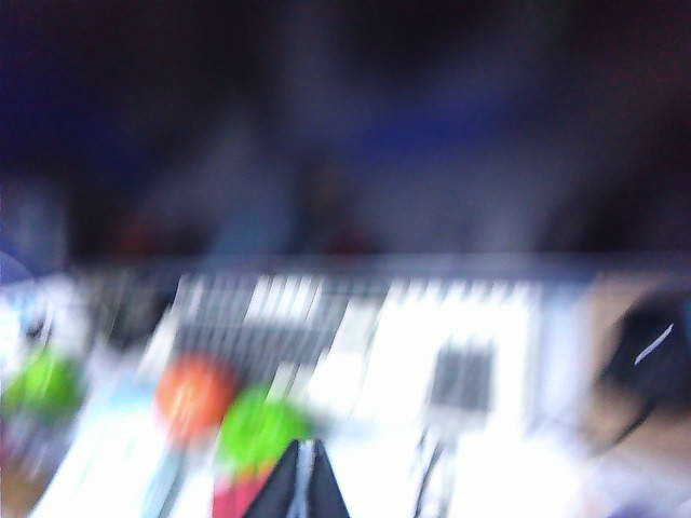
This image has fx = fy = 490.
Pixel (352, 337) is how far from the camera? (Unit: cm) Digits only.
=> 48.9
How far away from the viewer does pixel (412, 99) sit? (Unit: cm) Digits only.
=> 25.1
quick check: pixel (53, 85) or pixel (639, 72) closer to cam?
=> pixel (639, 72)
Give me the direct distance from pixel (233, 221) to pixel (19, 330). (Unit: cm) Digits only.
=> 44.2
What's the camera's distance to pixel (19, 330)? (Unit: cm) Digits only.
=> 62.8
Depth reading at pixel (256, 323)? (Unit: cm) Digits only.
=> 54.5
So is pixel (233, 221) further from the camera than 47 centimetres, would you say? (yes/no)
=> no
